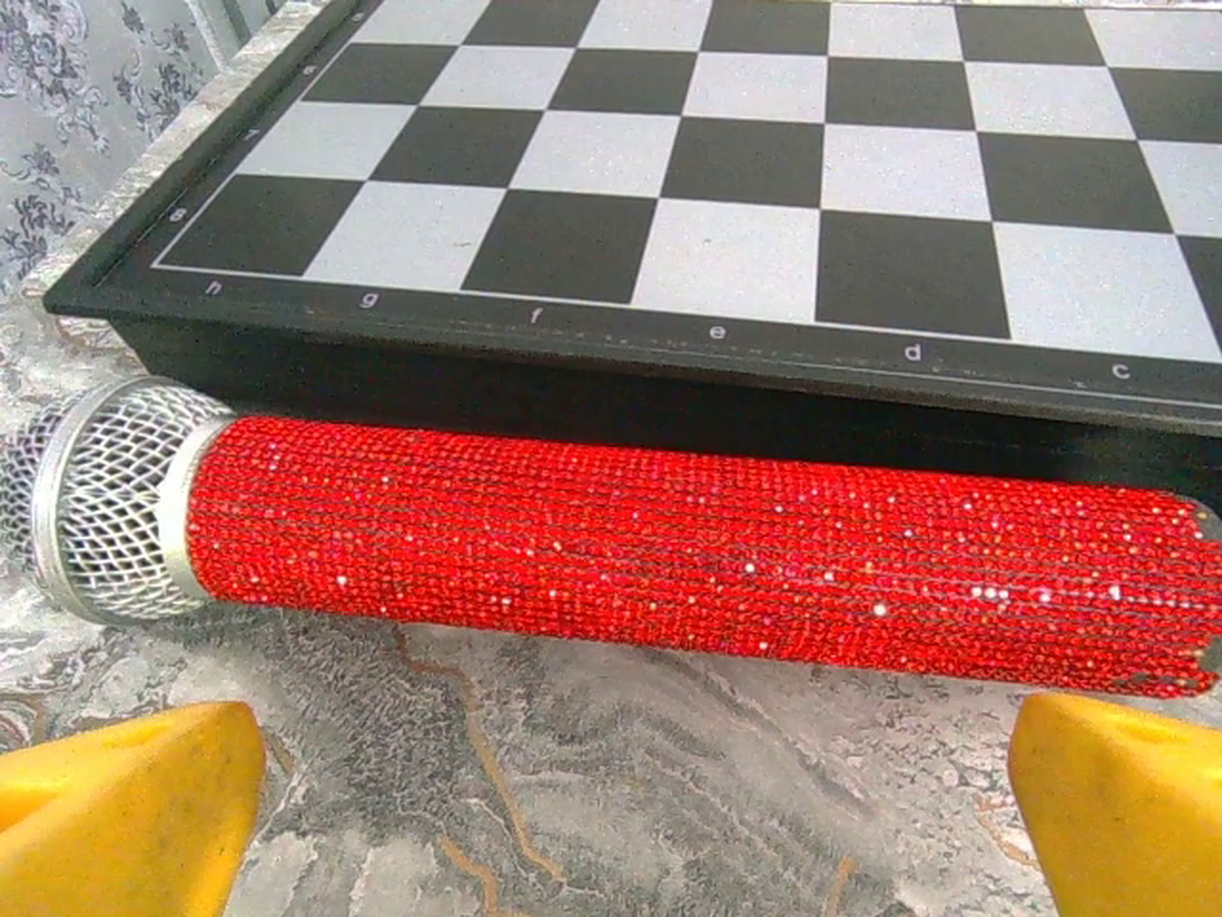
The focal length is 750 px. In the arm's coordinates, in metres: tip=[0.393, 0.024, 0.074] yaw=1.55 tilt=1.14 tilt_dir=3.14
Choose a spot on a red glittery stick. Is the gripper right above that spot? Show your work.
Red glittery stick: pixel (871, 568)
Where the gripper would land: (641, 848)
Offset right in the picture ≈ 0.039 m
Offset up in the picture ≈ 0.035 m
Picture right, in the arm's axes = (cos(yaw), sin(yaw)) = (cos(1.55), sin(1.55)) = (0.021, 1.000)
Picture up, in the arm's axes = (-sin(yaw), cos(yaw)) = (-1.000, 0.021)
Move = offset right · picture right + offset up · picture up = 0.039 · (0.021, 1.000) + 0.035 · (-1.000, 0.021) = (-0.034, 0.040) m
Target = tip + move = (0.393, 0.024) + (-0.034, 0.040) = (0.359, 0.064) m
Distance to move = √((-0.034)² + 0.040²) = 0.052 m
Lined up (within 0.02 m)? 0.052 ≥ 0.02, so no
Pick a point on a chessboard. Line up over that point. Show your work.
Chessboard: pixel (944, 205)
Where the gripper would land: (641, 848)
Offset right in the picture ≈ 0.075 m
Offset up in the picture ≈ 0.130 m
Picture right, in the arm's axes = (cos(yaw), sin(yaw)) = (cos(1.55), sin(1.55)) = (0.021, 1.000)
Picture up, in the arm's axes = (-sin(yaw), cos(yaw)) = (-1.000, 0.021)
Move = offset right · picture right + offset up · picture up = 0.075 · (0.021, 1.000) + 0.130 · (-1.000, 0.021) = (-0.128, 0.078) m
Target = tip + move = (0.393, 0.024) + (-0.128, 0.078) = (0.265, 0.102) m
Distance to move = √((-0.128)² + 0.078²) = 0.150 m
Lined up to begin with (within 0.02 m)? 0.150 ≥ 0.02, so no
